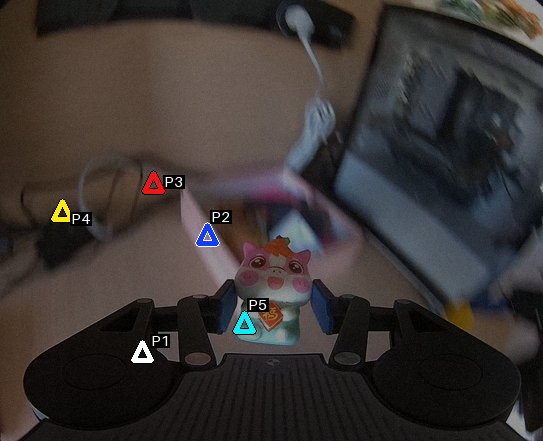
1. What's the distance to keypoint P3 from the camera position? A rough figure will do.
Close to 38 centimetres.
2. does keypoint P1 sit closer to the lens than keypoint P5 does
yep
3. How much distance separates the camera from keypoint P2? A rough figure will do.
Looks like 30 centimetres.
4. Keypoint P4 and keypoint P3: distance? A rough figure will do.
About 17 centimetres apart.
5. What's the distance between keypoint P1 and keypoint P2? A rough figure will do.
~24 centimetres
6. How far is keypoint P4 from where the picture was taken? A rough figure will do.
It's roughly 31 centimetres from the lens.
